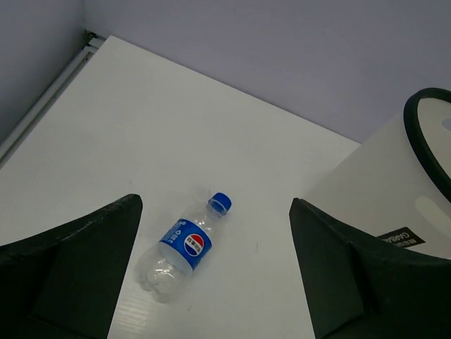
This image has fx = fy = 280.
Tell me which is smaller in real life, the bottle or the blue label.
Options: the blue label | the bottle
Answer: the blue label
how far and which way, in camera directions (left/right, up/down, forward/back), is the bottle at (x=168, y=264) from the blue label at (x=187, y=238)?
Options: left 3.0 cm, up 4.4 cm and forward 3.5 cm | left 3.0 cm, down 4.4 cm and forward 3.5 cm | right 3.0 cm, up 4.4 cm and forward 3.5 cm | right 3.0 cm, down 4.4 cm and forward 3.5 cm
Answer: left 3.0 cm, down 4.4 cm and forward 3.5 cm
